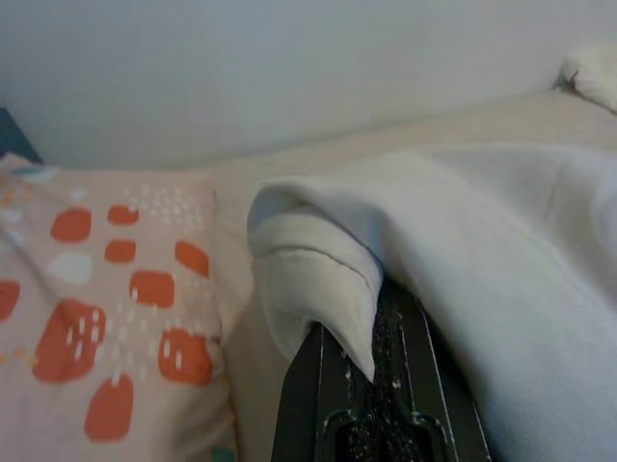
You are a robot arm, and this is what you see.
Camera distance of the spot at (501, 289), in millimetres? Return JSON.
Answer:
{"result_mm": 75}
In this picture, how far from the camera is the spot at (137, 326), in millimetres? Return JSON.
Answer:
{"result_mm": 425}
Find the distance between the spot at (467, 156) and the camera. (Unit: millimetres) Return JSON.
Answer:
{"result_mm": 125}
Which of the spot at (89, 439) and the spot at (257, 82) is the camera farther from? Return JSON.
Answer:
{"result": "spot at (257, 82)"}
Is the spot at (508, 283) or the spot at (91, 271) the nearer one? Return JSON.
Answer:
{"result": "spot at (508, 283)"}
From the spot at (89, 439), how far is the spot at (91, 271), in millimetres? Return JSON.
Answer:
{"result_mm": 189}
